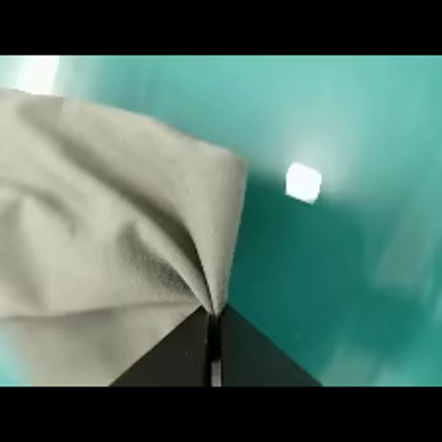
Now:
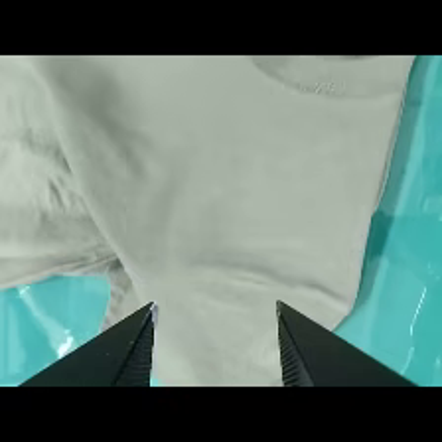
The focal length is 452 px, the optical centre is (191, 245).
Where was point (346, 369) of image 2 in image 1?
on the gripper
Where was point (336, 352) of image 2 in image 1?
on the gripper
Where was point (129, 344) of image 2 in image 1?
on the gripper
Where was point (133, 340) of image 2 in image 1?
on the gripper
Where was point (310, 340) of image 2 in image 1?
on the gripper
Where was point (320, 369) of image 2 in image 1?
on the gripper
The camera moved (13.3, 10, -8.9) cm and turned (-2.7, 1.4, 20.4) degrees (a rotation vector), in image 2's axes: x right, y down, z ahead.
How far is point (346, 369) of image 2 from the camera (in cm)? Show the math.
Same point in image 1: it moves with the camera, so can't triangulate
Estimated depth ≈ 11.5 cm
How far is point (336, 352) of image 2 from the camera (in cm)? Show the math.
Same point in image 1: it moves with the camera, so can't triangulate
Estimated depth ≈ 12.5 cm
